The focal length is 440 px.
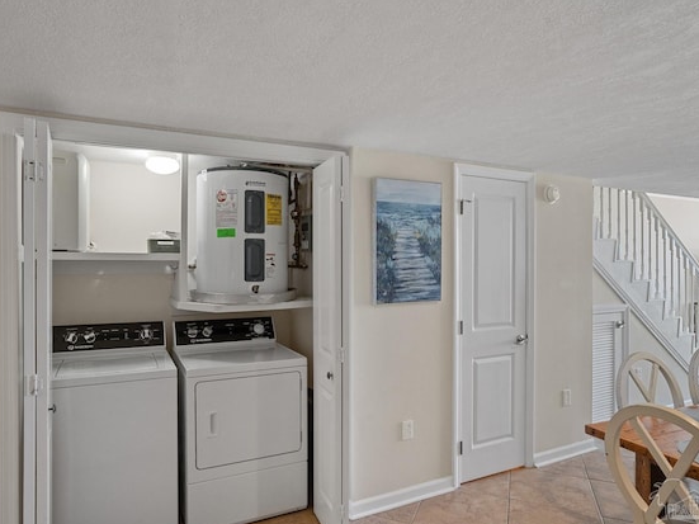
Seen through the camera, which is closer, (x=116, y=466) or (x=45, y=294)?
(x=45, y=294)

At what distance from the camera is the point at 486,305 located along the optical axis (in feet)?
9.82

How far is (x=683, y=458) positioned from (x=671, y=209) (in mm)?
5503

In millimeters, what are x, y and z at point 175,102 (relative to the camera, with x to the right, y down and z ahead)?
(-717, -659, 1800)

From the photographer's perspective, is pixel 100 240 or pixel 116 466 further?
pixel 100 240

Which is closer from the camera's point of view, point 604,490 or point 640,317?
point 604,490

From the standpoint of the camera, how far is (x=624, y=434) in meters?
1.87

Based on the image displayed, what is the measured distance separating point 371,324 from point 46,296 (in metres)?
1.59

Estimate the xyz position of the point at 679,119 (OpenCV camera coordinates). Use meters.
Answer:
(1.52, -0.65, 2.07)

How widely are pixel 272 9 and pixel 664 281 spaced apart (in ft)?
15.7

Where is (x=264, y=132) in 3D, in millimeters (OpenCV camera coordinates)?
(-435, -660, 2238)

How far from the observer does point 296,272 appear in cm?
321

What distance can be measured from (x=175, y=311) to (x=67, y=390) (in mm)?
889

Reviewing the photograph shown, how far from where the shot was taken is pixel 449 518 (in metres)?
2.51

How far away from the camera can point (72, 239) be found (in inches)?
98.5

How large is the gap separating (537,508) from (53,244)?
320 cm

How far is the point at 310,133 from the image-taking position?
88.8 inches

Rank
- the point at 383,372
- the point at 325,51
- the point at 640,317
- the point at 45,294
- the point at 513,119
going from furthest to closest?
the point at 640,317
the point at 383,372
the point at 513,119
the point at 45,294
the point at 325,51

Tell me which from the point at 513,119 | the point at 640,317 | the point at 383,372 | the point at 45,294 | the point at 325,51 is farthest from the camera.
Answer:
the point at 640,317

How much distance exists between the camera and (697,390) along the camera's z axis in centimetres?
256

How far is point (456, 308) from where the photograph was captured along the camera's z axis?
111 inches

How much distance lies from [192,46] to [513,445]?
10.1ft

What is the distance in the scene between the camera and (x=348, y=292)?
7.37ft
